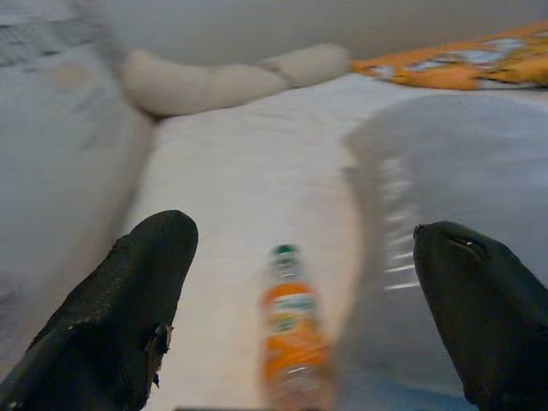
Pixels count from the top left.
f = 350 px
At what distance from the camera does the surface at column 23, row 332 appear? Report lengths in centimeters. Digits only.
32.1
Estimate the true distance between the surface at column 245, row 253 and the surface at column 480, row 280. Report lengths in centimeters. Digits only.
40.0
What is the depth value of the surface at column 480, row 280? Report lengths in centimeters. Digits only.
7.2
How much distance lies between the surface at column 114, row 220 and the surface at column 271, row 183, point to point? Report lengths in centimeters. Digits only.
26.1
